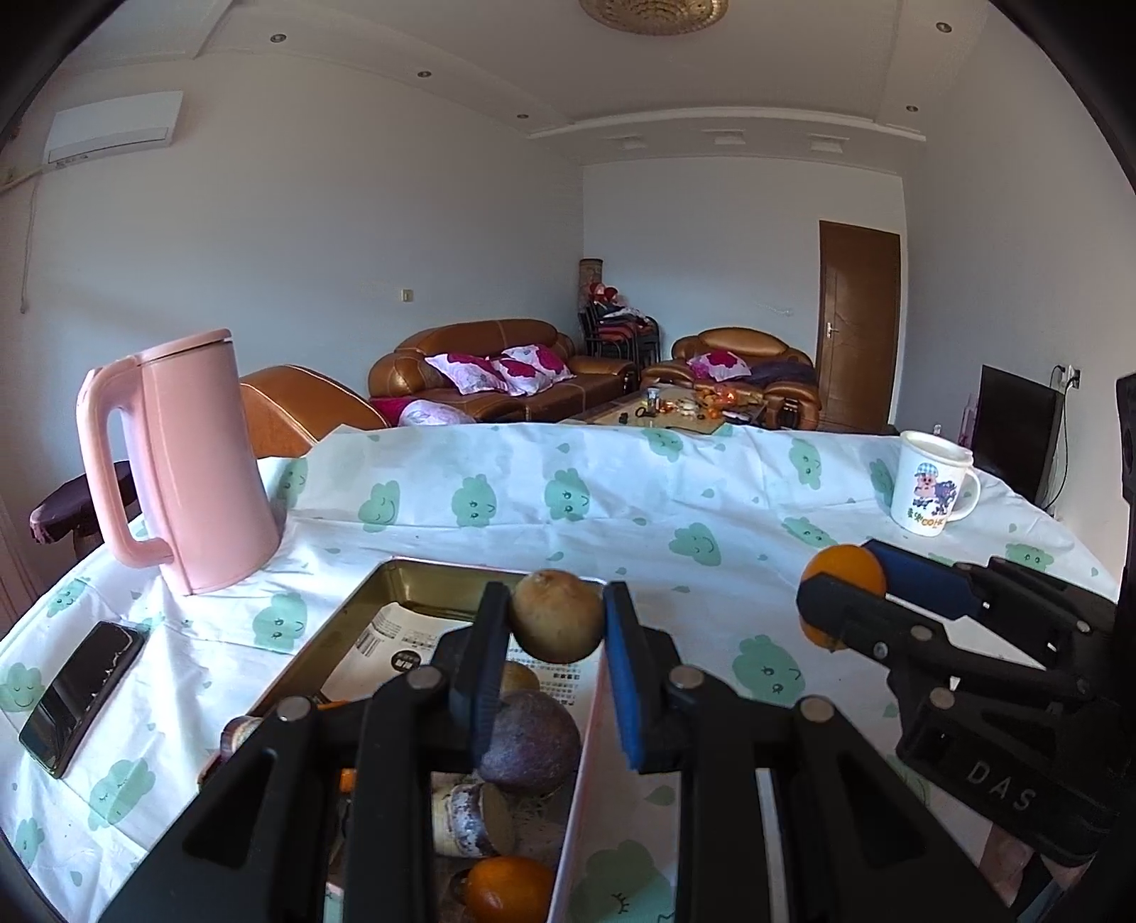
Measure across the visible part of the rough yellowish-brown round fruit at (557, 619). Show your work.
Real span ≈ 2.4 cm
Edge pixels: (554, 663), (561, 571)
Apparent span = sqrt((561 - 554)^2 + (663 - 571)^2) = 92 px
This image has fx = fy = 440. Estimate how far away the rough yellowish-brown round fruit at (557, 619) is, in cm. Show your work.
Distance from the camera = focal length * real span / apparent span = 440 * 2.4 / 92 = 11.5 cm
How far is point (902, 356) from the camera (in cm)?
316.3
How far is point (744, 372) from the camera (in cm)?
329.9
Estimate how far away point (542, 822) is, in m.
0.15
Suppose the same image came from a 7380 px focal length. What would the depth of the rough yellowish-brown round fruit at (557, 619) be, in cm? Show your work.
Distance from the camera = focal length * real span / apparent span = 7380 * 2.4 / 92 = 192.5 cm
